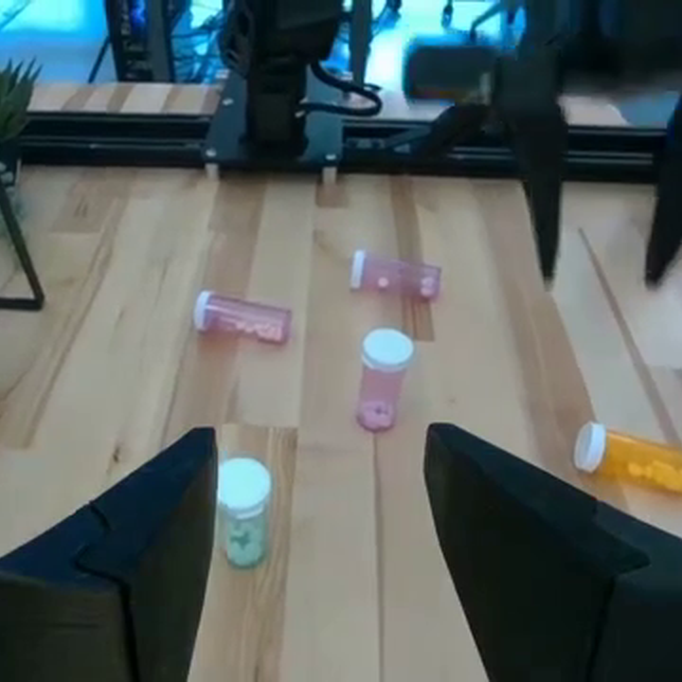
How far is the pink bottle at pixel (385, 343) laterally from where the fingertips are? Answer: 5.3 cm to the right
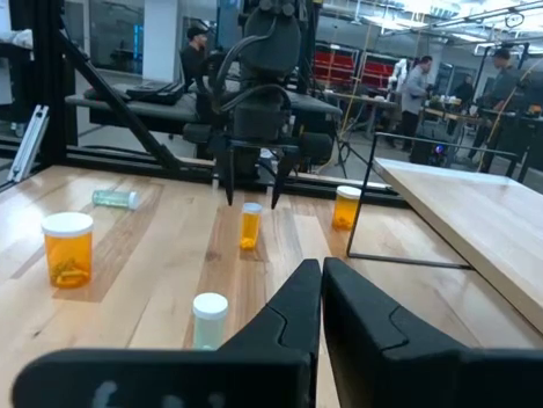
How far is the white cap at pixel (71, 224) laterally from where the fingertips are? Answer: 22.2 cm to the left
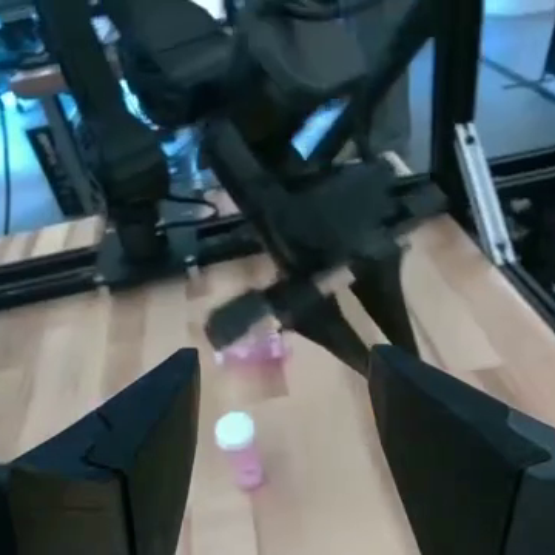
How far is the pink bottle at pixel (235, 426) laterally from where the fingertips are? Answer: 1.3 cm to the left
